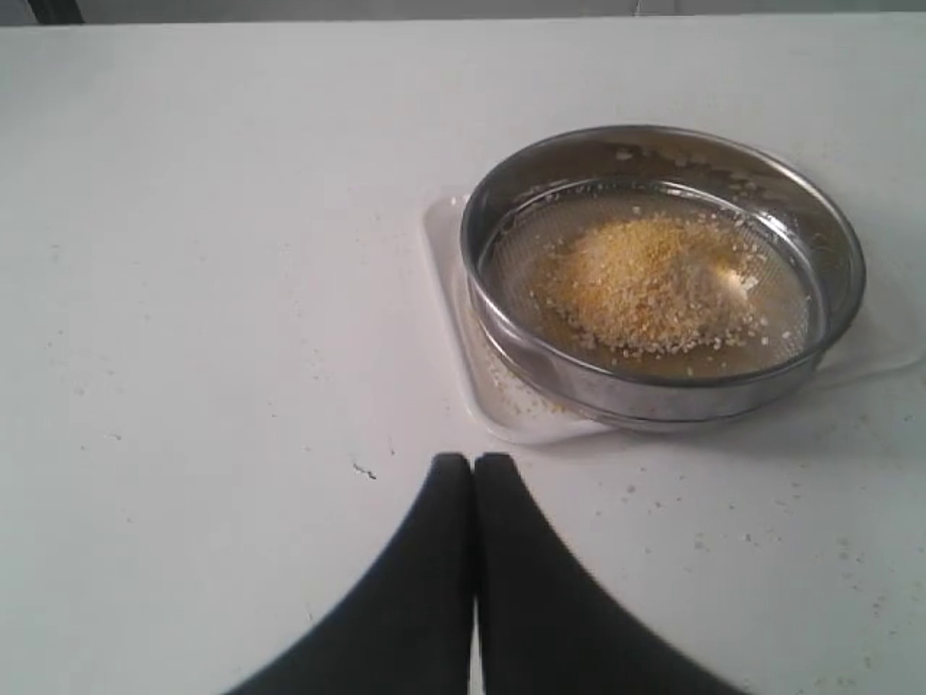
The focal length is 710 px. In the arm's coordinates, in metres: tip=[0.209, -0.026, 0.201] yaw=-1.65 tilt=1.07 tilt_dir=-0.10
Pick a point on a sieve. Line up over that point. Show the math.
Sieve: pixel (796, 261)
Where the gripper would land: below the image
Error right in the image ~ 0.198 m
Error up in the image ~ 0.240 m
Image right, in the arm's axes = (cos(yaw), sin(yaw)) = (cos(-1.65), sin(-1.65)) = (-0.079, -0.997)
Image up, in the arm's axes = (-sin(yaw), cos(yaw)) = (0.997, -0.079)
Move = error right * image right + error up * image up = 0.198 * (-0.079, -0.997) + 0.240 * (0.997, -0.079) = (0.224, -0.216) m
New position = tip + move = (0.209, -0.026) + (0.224, -0.216) = (0.433, -0.242) m
Length of the move = sqrt(0.224**2 + (-0.216)**2) = 0.311 m
Lined up before the move (within 0.02 m)? 0.311 >= 0.02, so no
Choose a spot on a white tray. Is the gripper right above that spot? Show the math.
White tray: pixel (883, 340)
Where the gripper would land: below the image
Error right in the image ~ 0.237 m
Error up in the image ~ 0.195 m
Image right, in the arm's axes = (cos(yaw), sin(yaw)) = (cos(-1.65), sin(-1.65)) = (-0.079, -0.997)
Image up, in the arm's axes = (-sin(yaw), cos(yaw)) = (0.997, -0.079)
Move = error right * image right + error up * image up = 0.237 * (-0.079, -0.997) + 0.195 * (0.997, -0.079) = (0.176, -0.252) m
New position = tip + move = (0.209, -0.026) + (0.176, -0.252) = (0.385, -0.278) m
Length of the move = sqrt(0.176**2 + (-0.252)**2) = 0.307 m
Lined up (within 0.02 m)? 0.307 >= 0.02, so no
